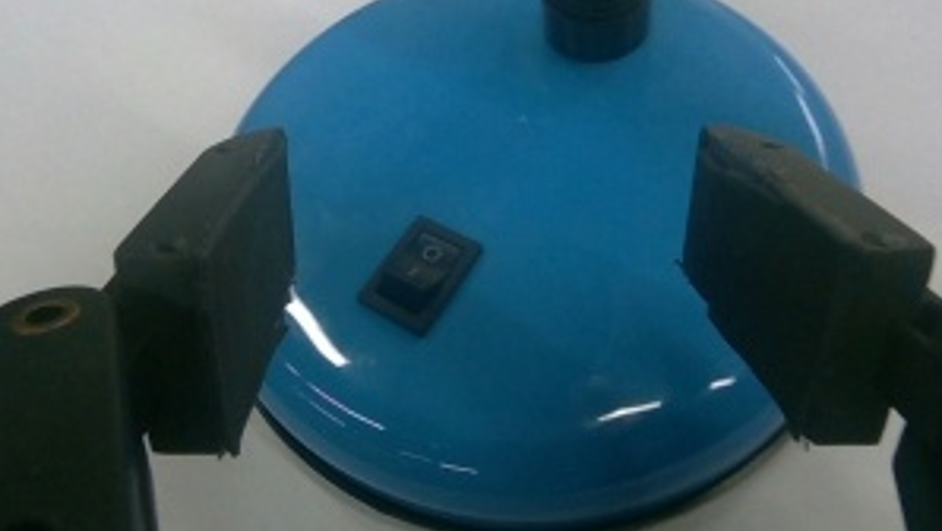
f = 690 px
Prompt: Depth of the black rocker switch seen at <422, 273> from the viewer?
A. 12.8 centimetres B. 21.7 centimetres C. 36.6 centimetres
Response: A. 12.8 centimetres

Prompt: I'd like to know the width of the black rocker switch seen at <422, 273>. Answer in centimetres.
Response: 1.5 centimetres

